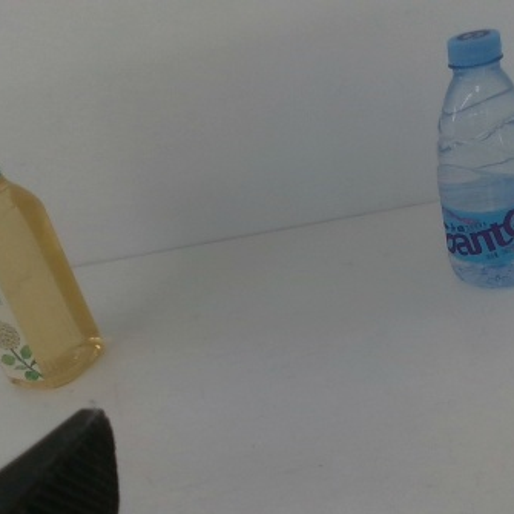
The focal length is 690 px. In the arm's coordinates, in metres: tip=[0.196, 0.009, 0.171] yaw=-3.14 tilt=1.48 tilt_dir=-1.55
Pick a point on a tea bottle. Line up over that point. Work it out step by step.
Tea bottle: pixel (6, 252)
Spot straight below the gripper: below the picture
Gap right in the picture ≈ -0.205 m
Gap up in the picture ≈ 0.313 m
Picture right, in the arm's axes = (cos(yaw), sin(yaw)) = (cos(-3.14), sin(-3.14)) = (-1.000, -0.002)
Picture up, in the arm's axes = (-sin(yaw), cos(yaw)) = (0.002, -1.000)
Move = gap right × picture right + gap up × picture up = -0.205 × (-1.000, -0.002) + 0.313 × (0.002, -1.000) = (0.206, -0.313) m
Target = tip + move = (0.196, 0.009) + (0.206, -0.313) = (0.402, -0.304) m
Length of the move = √(0.206² + (-0.313)²) = 0.375 m
Lined up to begin with (within 0.02 m)? 0.375 ≥ 0.02, so no
